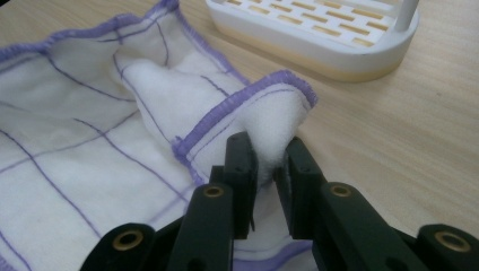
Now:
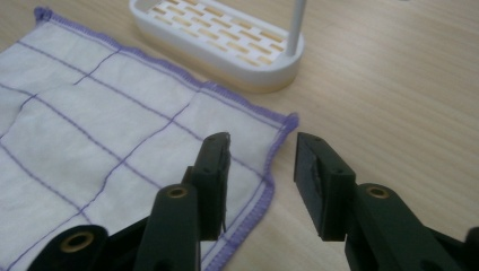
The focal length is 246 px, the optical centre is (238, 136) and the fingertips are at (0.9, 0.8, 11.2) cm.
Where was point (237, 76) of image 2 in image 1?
[330, 62]
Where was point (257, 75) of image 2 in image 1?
[356, 59]
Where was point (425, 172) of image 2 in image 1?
out of view
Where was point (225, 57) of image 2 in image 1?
[314, 41]
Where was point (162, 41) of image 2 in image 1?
[238, 32]
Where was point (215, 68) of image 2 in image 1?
[301, 56]
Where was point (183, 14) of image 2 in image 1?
[260, 1]
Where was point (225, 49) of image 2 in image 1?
[312, 33]
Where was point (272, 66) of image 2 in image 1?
[376, 46]
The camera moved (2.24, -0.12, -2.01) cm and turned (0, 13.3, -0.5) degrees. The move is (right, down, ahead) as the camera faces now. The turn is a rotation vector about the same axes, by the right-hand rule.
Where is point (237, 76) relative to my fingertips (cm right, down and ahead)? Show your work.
In image 1: (330, 62)
Lens distortion: small
With the camera's turn undone = (330, 62) rotated by (0, -13.3, 0.5) degrees = (270, 67)
Shift in x = 270 - 237 = 33 px
Pixels from centre = 270 - 238 = 32 px
Depth = (focal length * move right - pixels from centre * move ahead) / shift = (246 * 2.24 - 32 * (-2.01)) / 33 = (551.04 - (-64.32)) / 33 = 615.36 / 33 = 18.6 cm
Right of the camera = (x - centre x) * depth / focal length = (237 - 238) * 18.6 / 246 = -0.1 cm
Down from the camera = (y - centre y) * depth / focal length = (76 - 136) * 18.6 / 246 = -4.5 cm
Offset = (right, down, depth) - fingertips = (-0.1, -4.5, 18.6) - (0.9, 0.8, 11.2) = (-1.0, -5.3, 7.4) cm
Would the fingertips close on that exact spot? no
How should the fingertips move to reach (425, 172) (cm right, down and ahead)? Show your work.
In image 1: out of view, so can't triangulate
Estimated depth ≈ 16.4 cm
Right of the camera = (x - centre x) * depth / focal length = (425 - 238) * 16.4 / 246 = 12.5 cm
Down from the camera = (y - centre y) * depth / focal length = (172 - 136) * 16.4 / 246 = 2.4 cm
Offset = (right, down, depth) - fingertips = (12.5, 2.4, 16.4) - (0.9, 0.8, 11.2) = (11.6, 1.6, 5.2) cm
Would the fingertips close on that exact spot? no
